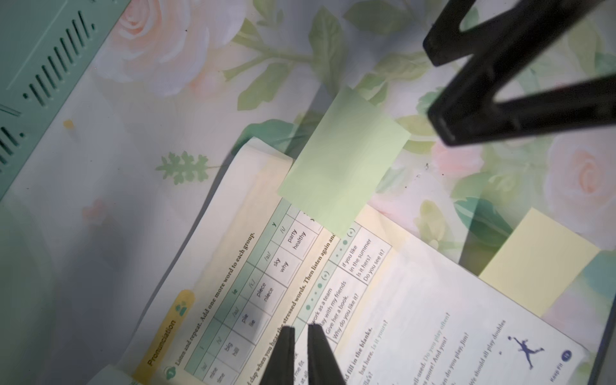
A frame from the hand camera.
To group a napkin with the textbook page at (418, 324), which side of the photo, left or right, should it be placed on?
Answer: right
If a grasp were aimed at the exact centre of this view, on which side of the gripper would the textbook page be, right or left?
Answer: right
